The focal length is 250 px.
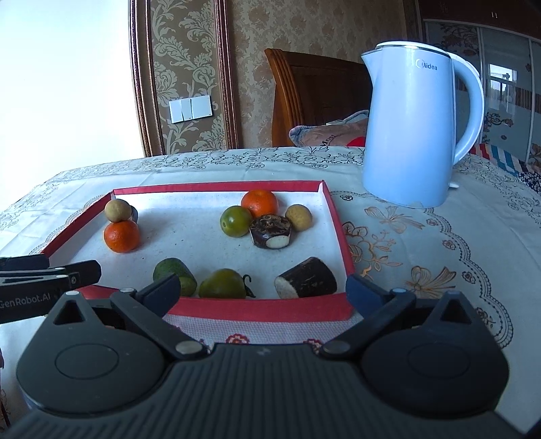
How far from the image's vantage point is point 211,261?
243mm

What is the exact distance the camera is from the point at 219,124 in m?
1.02

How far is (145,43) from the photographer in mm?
695

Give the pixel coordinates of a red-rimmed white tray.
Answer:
(256,309)

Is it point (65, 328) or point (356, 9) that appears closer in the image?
point (65, 328)

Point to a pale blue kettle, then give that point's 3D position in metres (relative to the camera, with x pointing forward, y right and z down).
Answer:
[419,128], at (0.275, 0.209, -0.113)

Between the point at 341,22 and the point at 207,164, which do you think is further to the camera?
the point at 341,22

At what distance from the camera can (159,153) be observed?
90.2 cm

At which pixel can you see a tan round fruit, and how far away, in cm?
(117,210), 24.4 cm

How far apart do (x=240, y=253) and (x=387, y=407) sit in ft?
0.73

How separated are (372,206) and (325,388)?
31.2cm

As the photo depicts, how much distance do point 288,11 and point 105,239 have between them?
4.671 feet

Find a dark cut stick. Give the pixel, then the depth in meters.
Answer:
(306, 279), 0.170 meters

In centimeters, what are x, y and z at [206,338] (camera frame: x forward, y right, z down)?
(16.5, -4.1, 9.2)

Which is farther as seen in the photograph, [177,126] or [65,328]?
[177,126]

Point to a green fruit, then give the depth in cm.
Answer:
[236, 221], 26.0 cm

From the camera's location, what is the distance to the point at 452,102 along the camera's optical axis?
255 millimetres

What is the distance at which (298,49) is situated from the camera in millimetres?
1178

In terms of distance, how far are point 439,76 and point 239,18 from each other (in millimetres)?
1056

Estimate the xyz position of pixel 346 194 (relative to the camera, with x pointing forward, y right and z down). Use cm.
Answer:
(35.6, 12.3, -2.9)

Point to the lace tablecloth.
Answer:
(423, 242)

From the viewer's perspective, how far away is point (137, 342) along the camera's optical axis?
5.3 centimetres

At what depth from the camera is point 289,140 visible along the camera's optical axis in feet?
3.87
